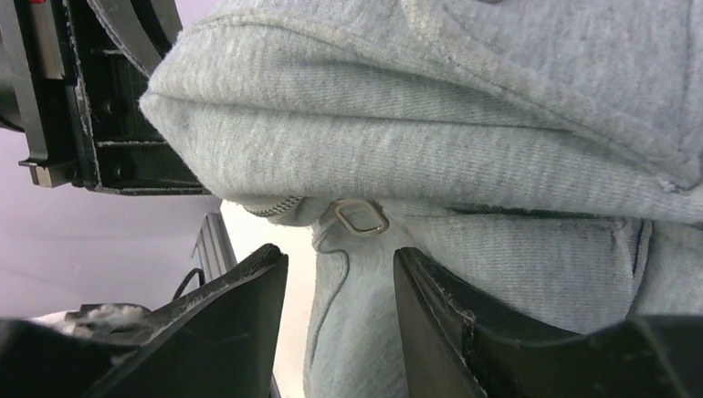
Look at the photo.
Query: In this picture, how far from the camera is the point at column 103, row 286 in cm? Leave out the unit.
Result: 63.8
Query: In this picture, how far from the camera is the point at column 246, row 371 in cm? Leave out the unit.
Result: 9.5
Query: In this picture, how far from the camera is the point at column 455, row 344 in cm? Leave out the unit.
Result: 7.5
Query: In this picture, how far from the camera is the point at column 42, row 77 in cm? Leave out the unit.
Result: 15.9
Query: In this picture, how far from the camera is the point at column 561, row 312 in cm? Leave out the unit.
Result: 10.4
Query: In this picture, how far from the camera is the point at column 470, row 329 in cm? Leave out the unit.
Result: 7.2
Query: I want to know how far the point at column 246, row 371 is from the point at column 470, row 329. In cm, please. Leave out the unit.
Result: 5.5
